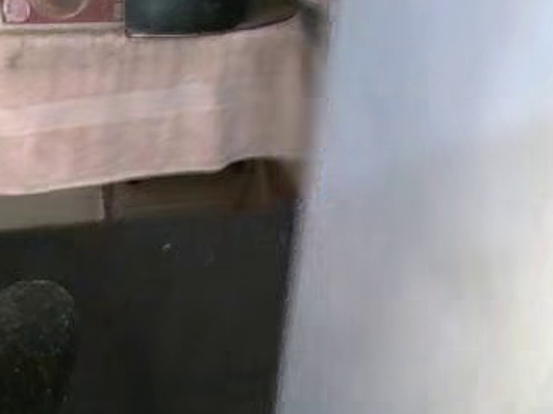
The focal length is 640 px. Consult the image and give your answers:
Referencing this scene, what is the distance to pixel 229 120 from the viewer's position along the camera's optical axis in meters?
0.952

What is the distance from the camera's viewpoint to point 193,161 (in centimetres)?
94.7

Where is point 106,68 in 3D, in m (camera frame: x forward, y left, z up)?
(0.821, 0.218, 0.176)

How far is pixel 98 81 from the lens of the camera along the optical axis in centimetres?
82.1

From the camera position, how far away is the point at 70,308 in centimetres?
9.3

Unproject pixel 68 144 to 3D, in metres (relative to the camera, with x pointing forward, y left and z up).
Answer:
(0.833, 0.274, 0.082)

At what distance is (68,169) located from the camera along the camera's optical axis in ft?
2.780

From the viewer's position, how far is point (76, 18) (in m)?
0.782

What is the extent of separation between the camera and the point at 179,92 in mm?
890

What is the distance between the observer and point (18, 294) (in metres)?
0.089

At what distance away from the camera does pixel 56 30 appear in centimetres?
77.7

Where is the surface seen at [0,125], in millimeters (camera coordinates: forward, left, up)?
(777, 341, 101)
